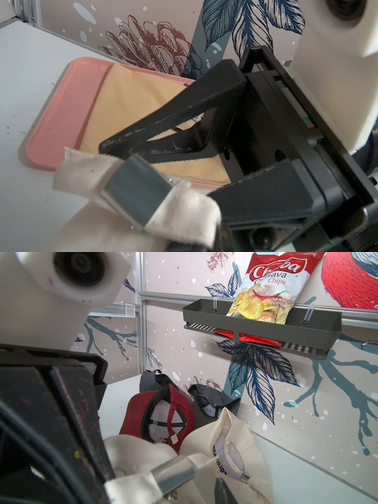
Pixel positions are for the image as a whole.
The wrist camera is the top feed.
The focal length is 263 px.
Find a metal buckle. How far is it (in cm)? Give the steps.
Position in the image: (137, 195)
Edge pixels: (115, 170), (158, 208)
Apparent size = √((158 − 115)² + (208 − 170)²) = 57 px
Actual size ≈ 2.0 cm
Distance from the camera = focal length × actual size ÷ apparent size = 263 × 2.0 ÷ 57 = 9.2 cm
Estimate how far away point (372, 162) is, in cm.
15.0
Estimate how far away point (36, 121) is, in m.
0.448
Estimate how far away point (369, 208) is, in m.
0.103
